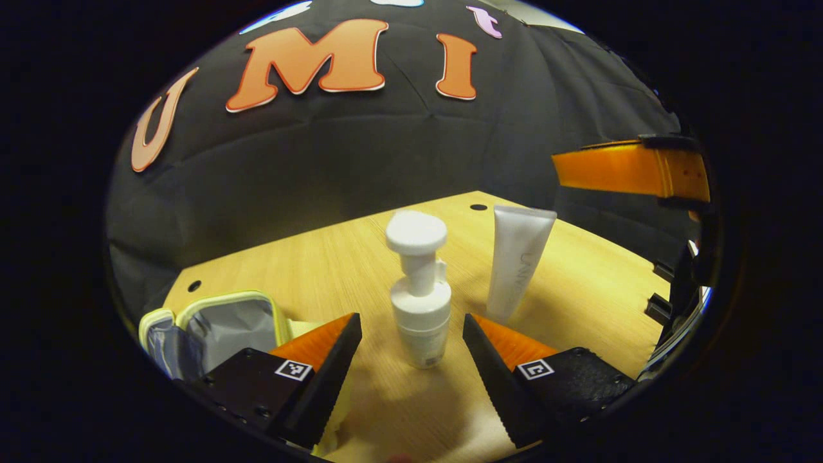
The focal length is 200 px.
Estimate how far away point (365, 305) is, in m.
0.27
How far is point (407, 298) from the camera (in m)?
0.12
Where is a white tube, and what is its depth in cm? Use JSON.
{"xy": [524, 224], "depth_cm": 15.6}
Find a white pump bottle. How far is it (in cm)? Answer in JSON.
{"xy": [424, 348], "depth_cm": 14.5}
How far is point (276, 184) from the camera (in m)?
0.37
